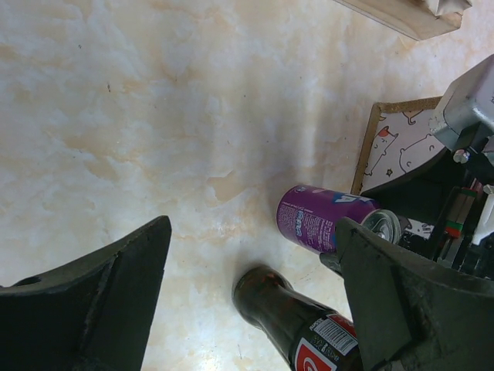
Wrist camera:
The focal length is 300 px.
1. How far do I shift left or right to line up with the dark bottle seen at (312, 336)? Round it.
Right: 0.04 m.
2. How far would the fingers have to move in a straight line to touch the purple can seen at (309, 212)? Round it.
~0.14 m.
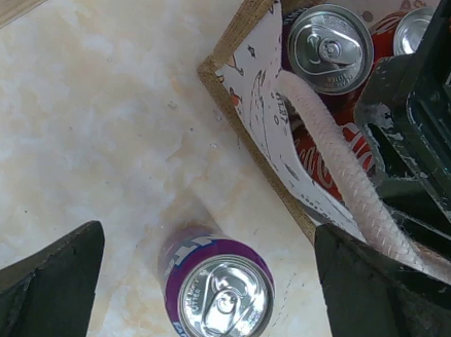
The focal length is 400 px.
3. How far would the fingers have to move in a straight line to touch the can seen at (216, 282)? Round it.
~0.08 m.
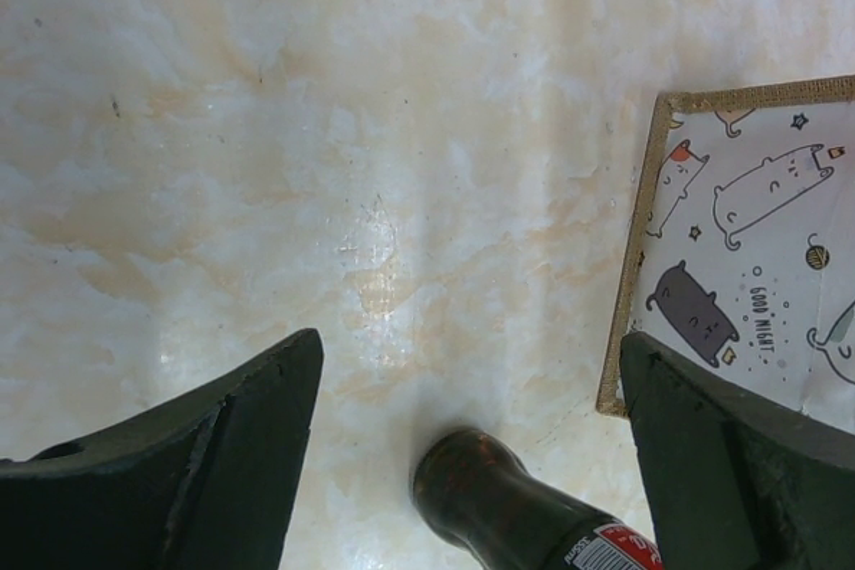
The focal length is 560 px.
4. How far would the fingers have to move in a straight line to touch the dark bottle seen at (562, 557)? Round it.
~0.12 m.
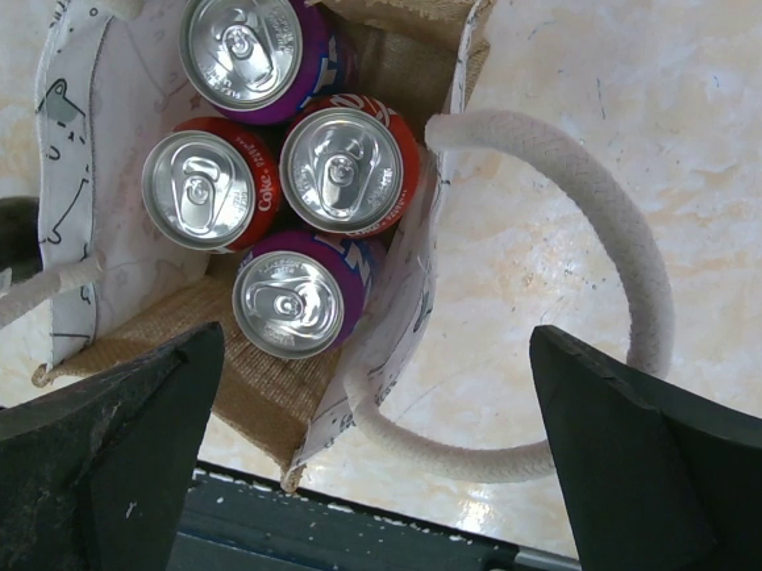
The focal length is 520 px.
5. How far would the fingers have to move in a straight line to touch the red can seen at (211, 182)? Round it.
~0.12 m.
